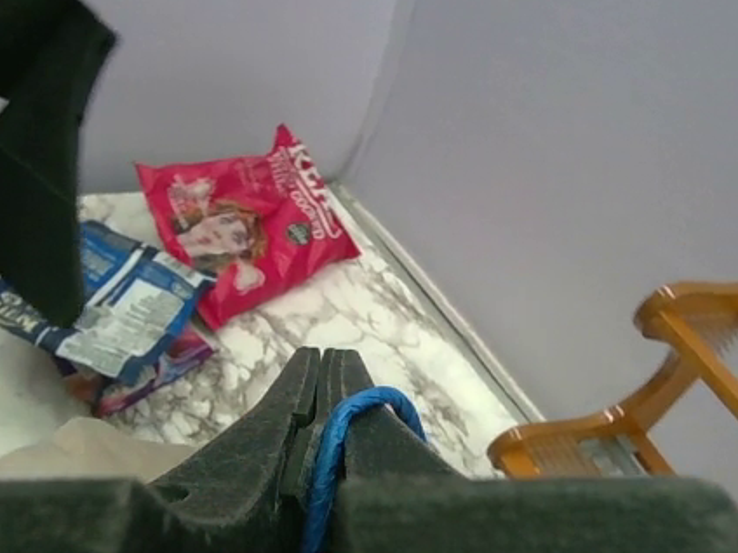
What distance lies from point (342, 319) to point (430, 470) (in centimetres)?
69.1

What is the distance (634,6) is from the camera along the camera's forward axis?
24.83 inches

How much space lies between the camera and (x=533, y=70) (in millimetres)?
730

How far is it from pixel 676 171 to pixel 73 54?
0.528 meters

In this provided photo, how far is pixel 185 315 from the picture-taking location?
2.020 ft

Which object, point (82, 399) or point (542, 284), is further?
point (542, 284)

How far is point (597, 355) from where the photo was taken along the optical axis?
2.297 feet

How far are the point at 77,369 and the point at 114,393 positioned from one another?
4.1 cm

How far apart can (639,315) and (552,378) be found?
13.41 inches

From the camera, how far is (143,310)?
0.597m

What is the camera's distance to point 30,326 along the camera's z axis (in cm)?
50.2

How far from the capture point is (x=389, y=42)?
900 mm

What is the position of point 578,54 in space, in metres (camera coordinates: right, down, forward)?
(0.208, -0.221, 0.683)

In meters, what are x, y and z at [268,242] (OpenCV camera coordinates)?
(-0.110, -0.037, 0.747)

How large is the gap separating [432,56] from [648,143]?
12.52 inches

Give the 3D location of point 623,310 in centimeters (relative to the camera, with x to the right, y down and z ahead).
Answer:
(24.8, 3.3, 67.1)

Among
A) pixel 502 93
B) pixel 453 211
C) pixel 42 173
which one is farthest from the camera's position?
pixel 453 211

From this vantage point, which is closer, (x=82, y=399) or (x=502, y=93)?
(x=82, y=399)

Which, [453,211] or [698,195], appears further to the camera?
[453,211]

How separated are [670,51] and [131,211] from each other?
23.10 inches

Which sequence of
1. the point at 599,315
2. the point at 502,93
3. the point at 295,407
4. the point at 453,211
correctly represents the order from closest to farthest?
the point at 295,407
the point at 599,315
the point at 502,93
the point at 453,211

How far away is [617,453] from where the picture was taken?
50.9 cm

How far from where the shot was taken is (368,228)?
0.945m
